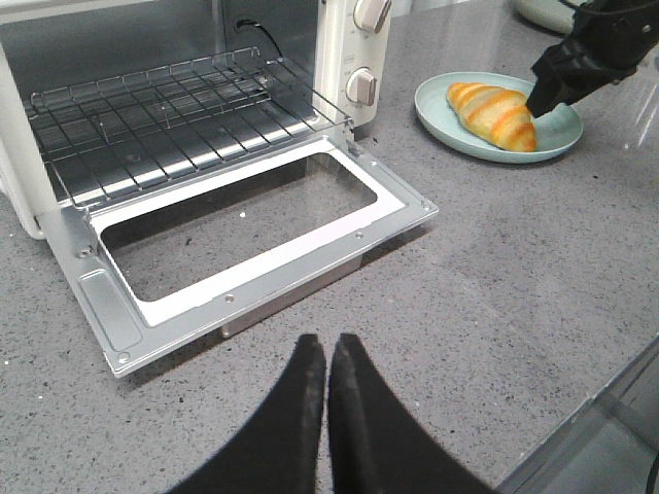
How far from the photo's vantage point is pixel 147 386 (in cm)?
33.9

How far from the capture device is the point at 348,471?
0.073 meters

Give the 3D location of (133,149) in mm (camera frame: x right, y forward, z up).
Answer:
(-179, 465, 70)

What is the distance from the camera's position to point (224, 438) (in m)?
0.317

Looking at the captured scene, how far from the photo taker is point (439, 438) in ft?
1.076

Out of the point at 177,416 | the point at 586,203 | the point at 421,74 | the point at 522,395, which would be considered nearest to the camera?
the point at 177,416

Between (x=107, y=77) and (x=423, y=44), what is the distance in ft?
1.574

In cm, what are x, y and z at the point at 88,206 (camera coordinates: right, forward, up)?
(-18.9, 40.0, 1.6)

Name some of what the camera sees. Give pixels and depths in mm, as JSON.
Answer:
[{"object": "oven", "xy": [186, 124], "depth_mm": 505}, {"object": "grey worktop", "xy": [515, 289], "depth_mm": 429}]

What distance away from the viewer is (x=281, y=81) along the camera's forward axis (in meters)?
0.558

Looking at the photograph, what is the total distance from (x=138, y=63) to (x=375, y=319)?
37.4cm

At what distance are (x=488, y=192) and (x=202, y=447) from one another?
1.199 ft

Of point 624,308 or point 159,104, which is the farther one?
point 159,104

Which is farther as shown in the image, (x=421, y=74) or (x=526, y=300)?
(x=421, y=74)

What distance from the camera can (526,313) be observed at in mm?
410

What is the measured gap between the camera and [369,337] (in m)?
0.382

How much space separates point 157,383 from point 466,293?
0.247m

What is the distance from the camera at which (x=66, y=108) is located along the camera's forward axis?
19.67 inches
